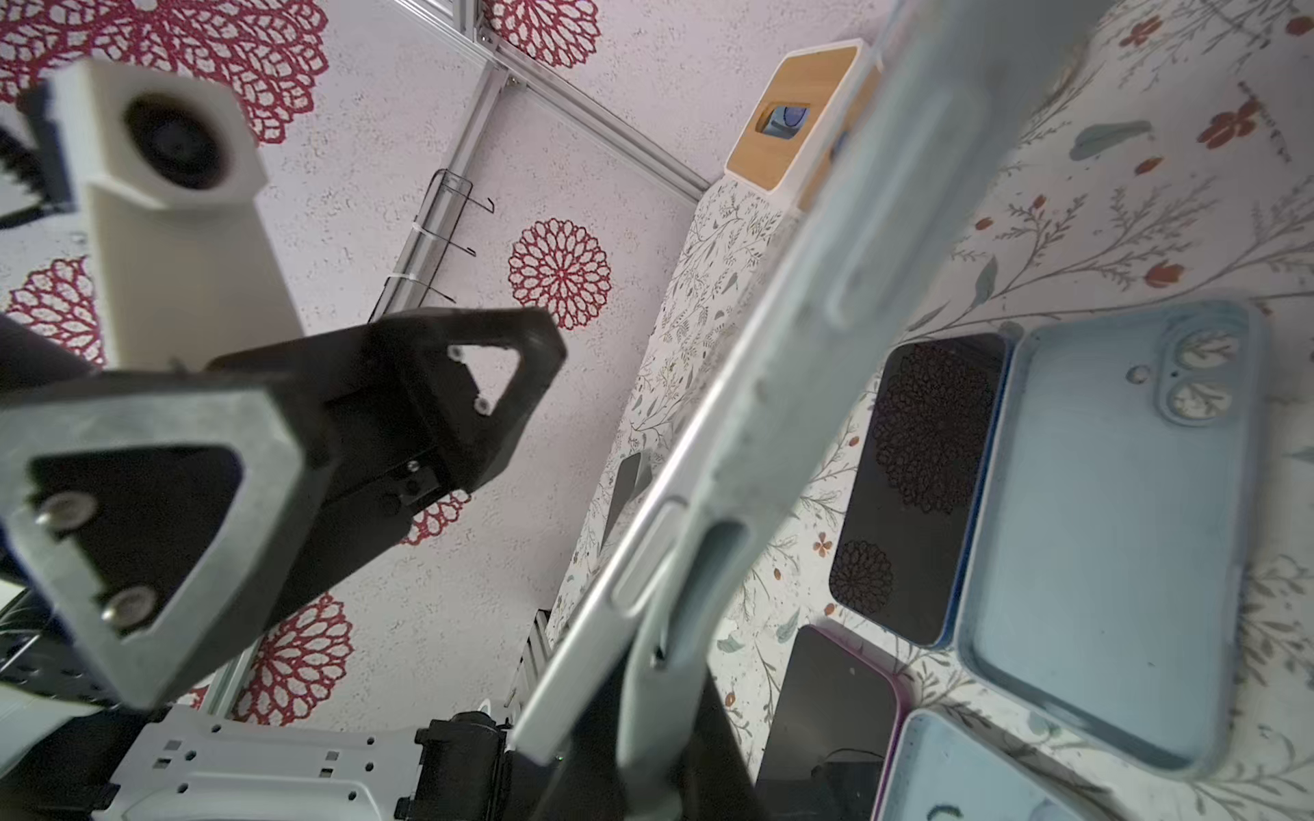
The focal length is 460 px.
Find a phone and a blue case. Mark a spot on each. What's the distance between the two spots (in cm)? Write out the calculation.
Phone: pixel (905, 537), depth ≈ 23.6 cm
Blue case: pixel (1102, 596), depth ≈ 16.8 cm
Difference in the image plane ≈ 3.4 cm
Depth difference = 23.6 - 16.8 = 6.8 cm
Total distance = √(difference in the image plane² + depth difference²) = √(3.4² + 6.8²) = 7.6 cm
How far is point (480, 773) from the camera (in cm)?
38.8
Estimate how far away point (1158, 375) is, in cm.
17.6
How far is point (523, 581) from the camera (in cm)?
75.8
